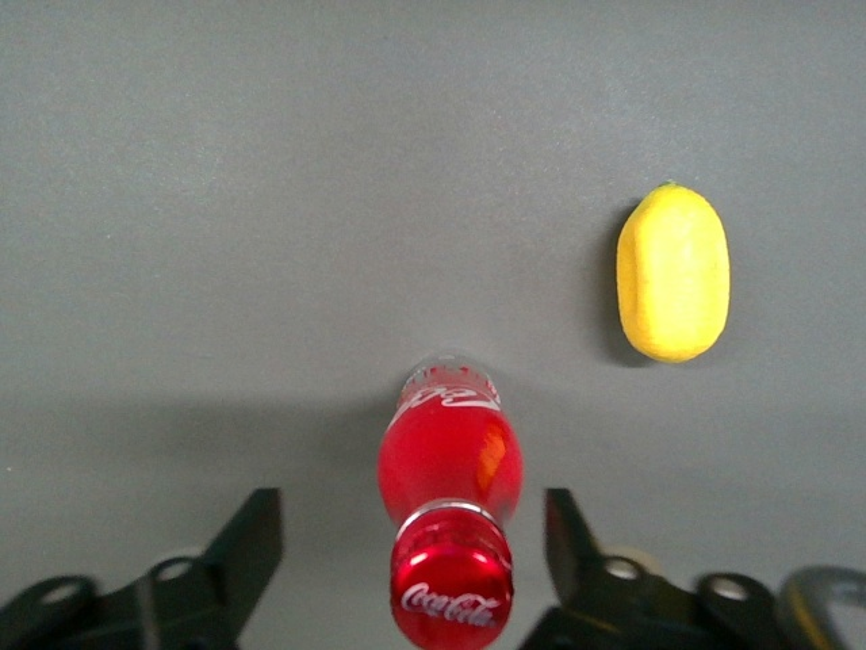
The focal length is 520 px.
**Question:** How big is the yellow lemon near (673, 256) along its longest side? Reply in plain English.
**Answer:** Best guess, 8.9 centimetres.

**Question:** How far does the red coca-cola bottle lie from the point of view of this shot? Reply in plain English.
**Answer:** The camera is 17.1 centimetres from the red coca-cola bottle.

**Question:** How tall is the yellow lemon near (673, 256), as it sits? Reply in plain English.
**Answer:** Its top is 4.2 centimetres up.

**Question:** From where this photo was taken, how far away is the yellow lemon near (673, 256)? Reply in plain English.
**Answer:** Roughly 25.0 centimetres.

